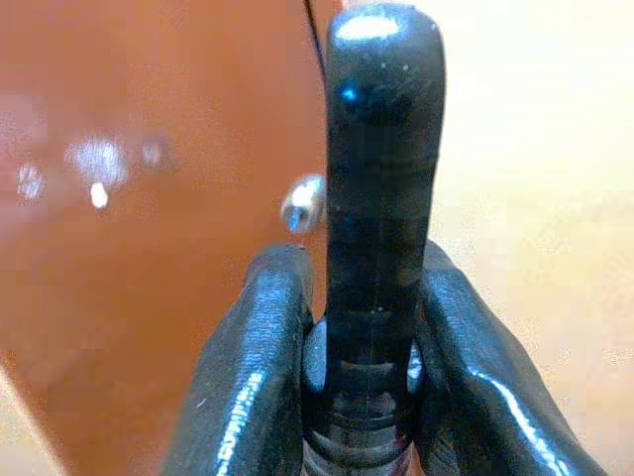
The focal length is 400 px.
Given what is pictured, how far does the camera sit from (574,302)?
40.6 cm

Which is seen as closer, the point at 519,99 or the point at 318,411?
the point at 318,411

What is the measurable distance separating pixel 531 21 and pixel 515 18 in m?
0.013

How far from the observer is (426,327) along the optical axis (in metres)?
0.070

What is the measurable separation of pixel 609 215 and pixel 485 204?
10.8cm

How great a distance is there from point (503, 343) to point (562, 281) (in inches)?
15.89

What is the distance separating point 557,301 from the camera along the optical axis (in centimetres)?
40.9

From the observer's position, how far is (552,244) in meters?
0.389

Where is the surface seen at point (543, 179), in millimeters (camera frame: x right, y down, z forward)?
(210, -48, 369)

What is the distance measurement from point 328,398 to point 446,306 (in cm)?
2.5

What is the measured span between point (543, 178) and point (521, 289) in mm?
118

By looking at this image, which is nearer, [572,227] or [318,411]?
[318,411]

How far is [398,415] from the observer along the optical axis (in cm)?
6.8

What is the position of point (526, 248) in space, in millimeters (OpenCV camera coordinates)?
(208, 17, 395)

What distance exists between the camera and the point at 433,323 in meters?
0.068

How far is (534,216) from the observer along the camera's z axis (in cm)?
38.3

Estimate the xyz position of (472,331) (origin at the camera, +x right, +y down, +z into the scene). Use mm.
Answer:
(25, 16, 63)

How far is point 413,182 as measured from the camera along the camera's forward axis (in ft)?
0.185

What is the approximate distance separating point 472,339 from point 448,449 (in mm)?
18

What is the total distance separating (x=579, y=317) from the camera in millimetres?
411

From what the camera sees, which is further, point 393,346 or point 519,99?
point 519,99
